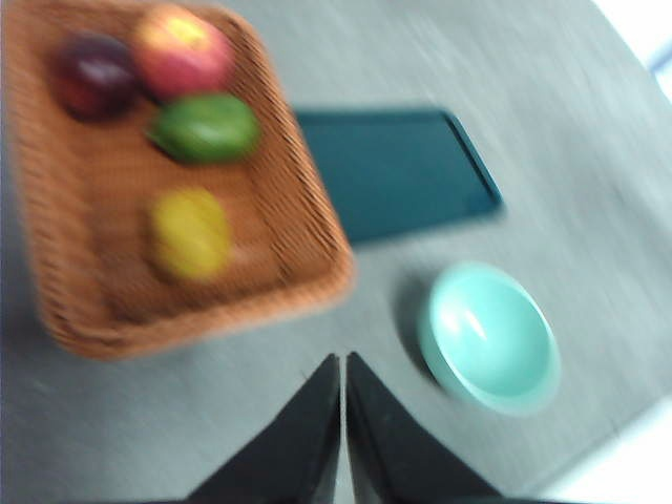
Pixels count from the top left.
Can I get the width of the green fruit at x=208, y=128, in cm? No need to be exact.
5 cm
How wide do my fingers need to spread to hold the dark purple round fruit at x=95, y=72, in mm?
58 mm
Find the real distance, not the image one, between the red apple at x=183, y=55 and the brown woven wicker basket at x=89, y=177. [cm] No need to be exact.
12 cm
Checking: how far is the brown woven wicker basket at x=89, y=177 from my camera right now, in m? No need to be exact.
0.36 m
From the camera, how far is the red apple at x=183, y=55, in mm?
367 mm
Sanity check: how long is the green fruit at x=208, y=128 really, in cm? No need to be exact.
9 cm
